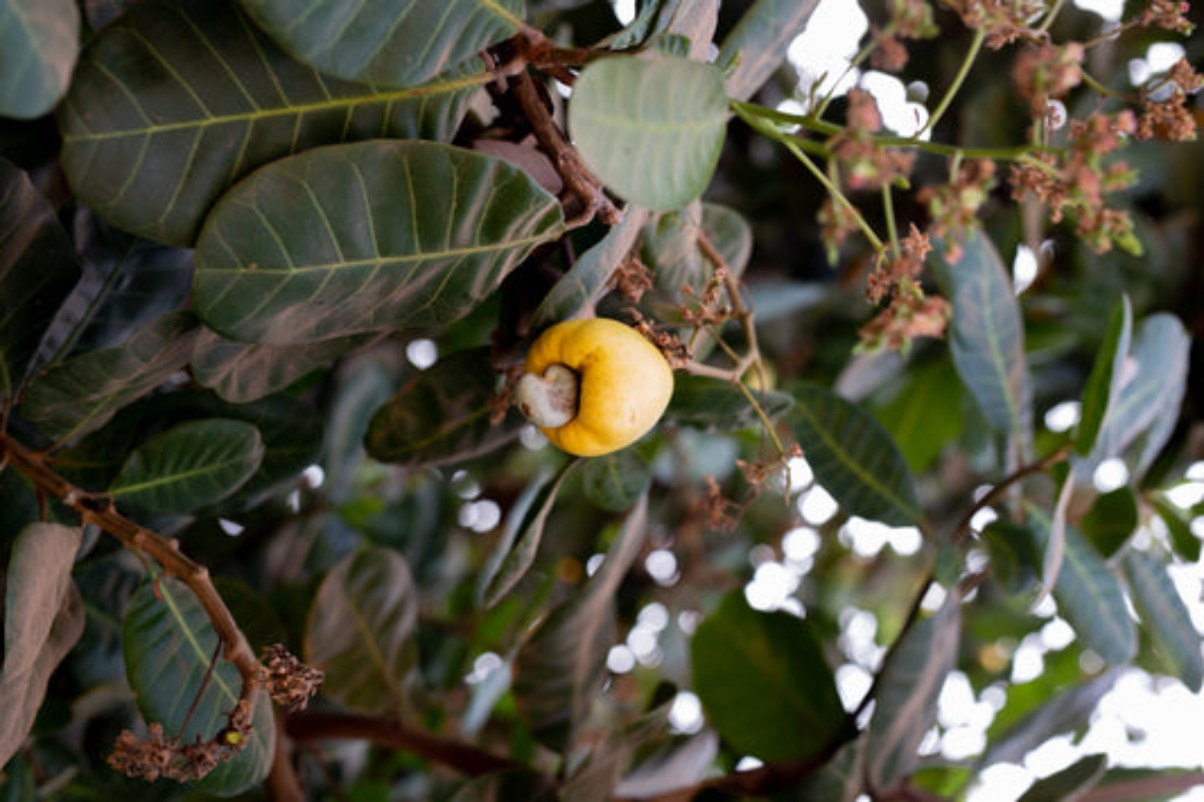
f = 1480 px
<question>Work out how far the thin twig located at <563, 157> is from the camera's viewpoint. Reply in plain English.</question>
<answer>Estimated at 575 millimeters.</answer>
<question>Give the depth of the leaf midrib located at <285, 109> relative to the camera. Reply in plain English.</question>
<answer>530 millimeters or so.</answer>
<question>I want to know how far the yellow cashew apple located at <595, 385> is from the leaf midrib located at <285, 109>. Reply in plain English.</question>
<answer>Straight line: 149 millimeters.</answer>
